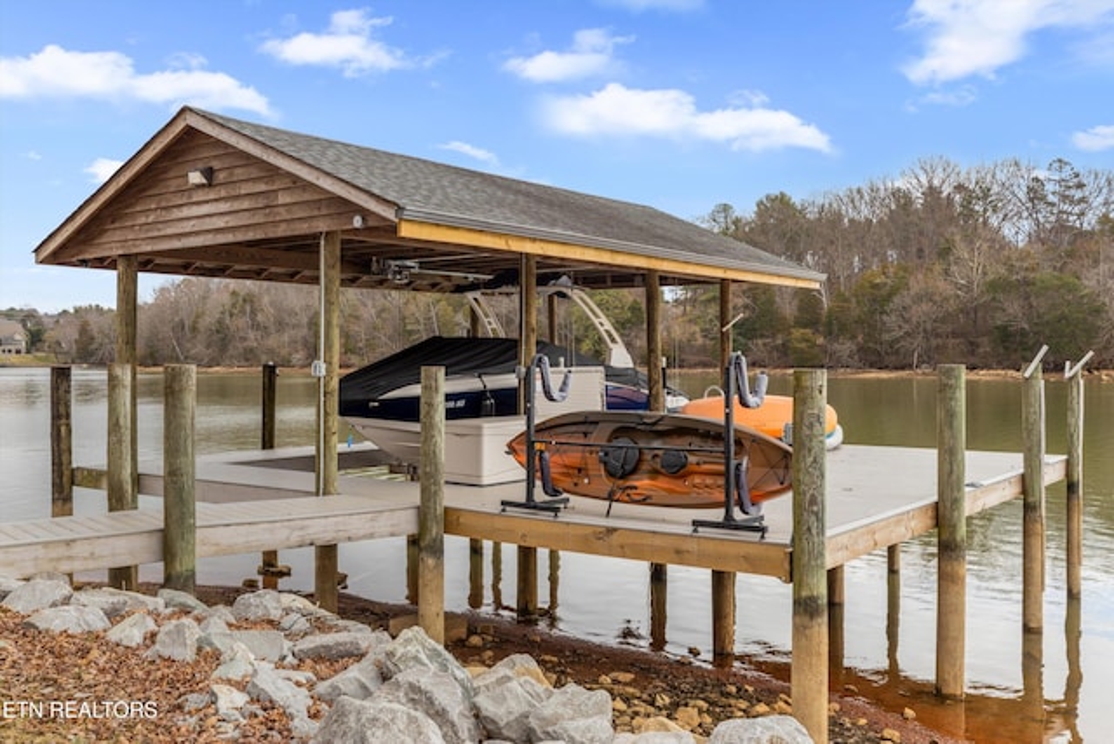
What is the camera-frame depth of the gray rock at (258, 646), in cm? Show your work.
Edges: (236, 641), (288, 642)
Physical size parallel to the image plane ≈ 32.8 cm
Size in pixels = √((288 - 236)² + (642 - 641)²) = 52 px
Focal length ≈ 1010 px
Distance = focal length × physical size / size in pixels = 1010 × 32.8 / 52 = 637.1 cm
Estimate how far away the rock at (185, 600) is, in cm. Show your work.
Edges: (157, 596), (207, 606)
Physical size parallel to the image plane ≈ 36.5 cm
Size in pixels = √((207 - 157)² + (606 - 596)²) = 51 px
Distance = focal length × physical size / size in pixels = 1010 × 36.5 / 51 = 722.8 cm
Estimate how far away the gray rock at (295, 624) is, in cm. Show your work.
Edges: (278, 626), (311, 626)
Physical size parallel to the image plane ≈ 24.9 cm
Size in pixels = 311 - 278 = 33 px
Distance = focal length × physical size / size in pixels = 1010 × 24.9 / 33 = 762.1 cm
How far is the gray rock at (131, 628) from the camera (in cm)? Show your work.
Edges: (112, 643), (152, 616)
Physical size parallel to the image plane ≈ 28.4 cm
Size in pixels = √((152 - 112)² + (643 - 616)²) = 48 px
Distance = focal length × physical size / size in pixels = 1010 × 28.4 / 48 = 597.6 cm
